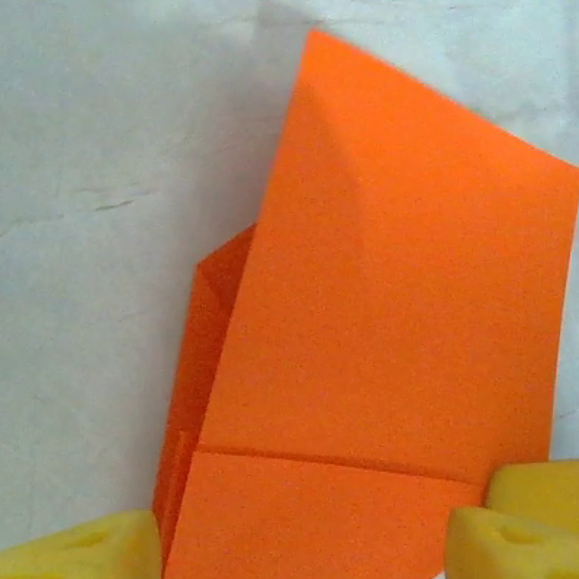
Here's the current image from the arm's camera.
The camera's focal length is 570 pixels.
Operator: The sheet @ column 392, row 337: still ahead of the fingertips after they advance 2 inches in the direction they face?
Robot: yes
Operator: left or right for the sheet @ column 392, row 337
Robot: That's right.
